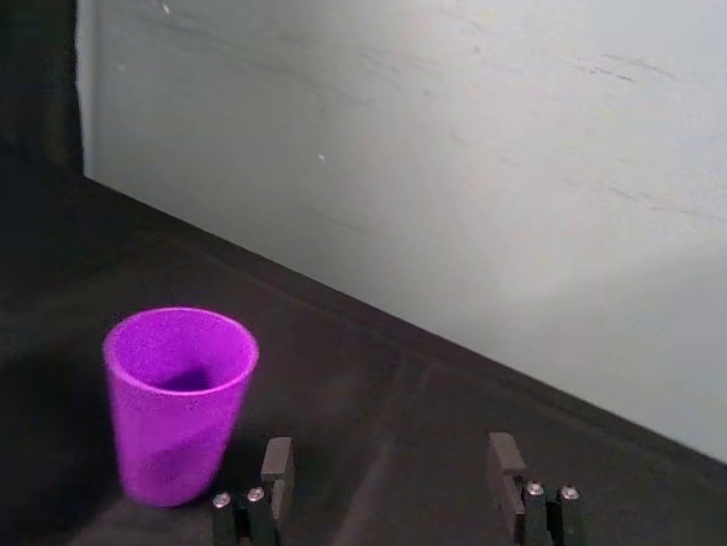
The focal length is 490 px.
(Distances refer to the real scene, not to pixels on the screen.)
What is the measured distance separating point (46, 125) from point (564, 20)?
2.703 ft

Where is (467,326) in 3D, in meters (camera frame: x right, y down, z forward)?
(0.160, 0.083, 0.756)

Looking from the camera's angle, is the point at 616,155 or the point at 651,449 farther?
the point at 616,155

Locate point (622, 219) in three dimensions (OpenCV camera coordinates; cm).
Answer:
(33.5, -6.9, 62.8)

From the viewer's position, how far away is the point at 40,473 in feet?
0.803

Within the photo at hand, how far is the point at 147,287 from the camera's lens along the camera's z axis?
1.283 feet

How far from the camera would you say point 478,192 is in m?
0.682

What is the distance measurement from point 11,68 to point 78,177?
0.406 meters

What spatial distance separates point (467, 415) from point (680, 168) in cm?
44.4

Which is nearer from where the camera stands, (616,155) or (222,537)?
(222,537)

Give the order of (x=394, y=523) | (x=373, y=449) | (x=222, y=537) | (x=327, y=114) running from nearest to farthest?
1. (x=222, y=537)
2. (x=394, y=523)
3. (x=373, y=449)
4. (x=327, y=114)

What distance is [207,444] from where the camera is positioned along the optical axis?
220 millimetres

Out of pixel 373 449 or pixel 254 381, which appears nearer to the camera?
pixel 373 449

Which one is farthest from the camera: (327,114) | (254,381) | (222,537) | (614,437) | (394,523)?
(327,114)

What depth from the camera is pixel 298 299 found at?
0.437 m

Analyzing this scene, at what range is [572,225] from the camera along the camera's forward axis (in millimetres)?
652

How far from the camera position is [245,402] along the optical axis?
322 mm

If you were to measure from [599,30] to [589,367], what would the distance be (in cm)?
44.8

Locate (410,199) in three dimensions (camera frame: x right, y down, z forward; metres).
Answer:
(0.069, -0.108, 0.720)

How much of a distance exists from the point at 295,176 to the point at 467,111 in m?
0.283

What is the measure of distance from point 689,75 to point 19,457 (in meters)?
0.710

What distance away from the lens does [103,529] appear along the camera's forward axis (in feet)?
0.748

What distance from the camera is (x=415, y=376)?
0.389 meters
